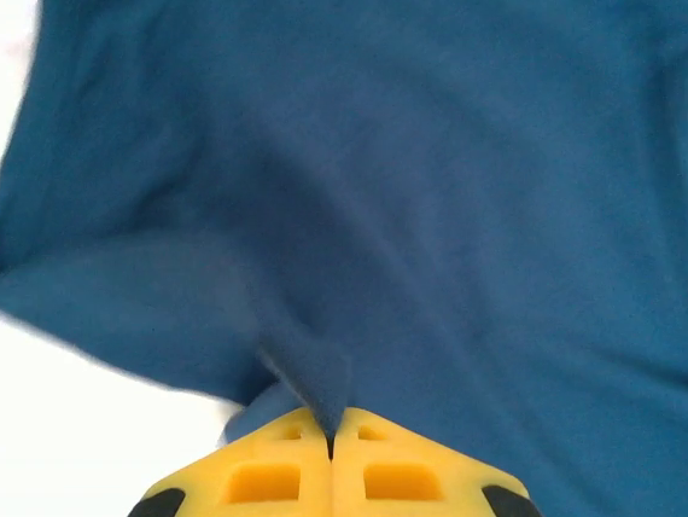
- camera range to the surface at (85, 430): 19.7 centimetres.
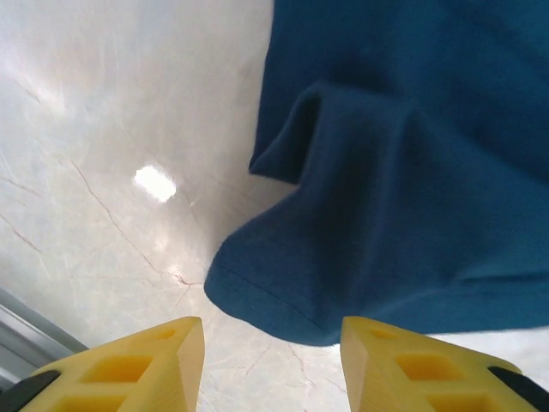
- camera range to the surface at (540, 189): 10.6 centimetres.
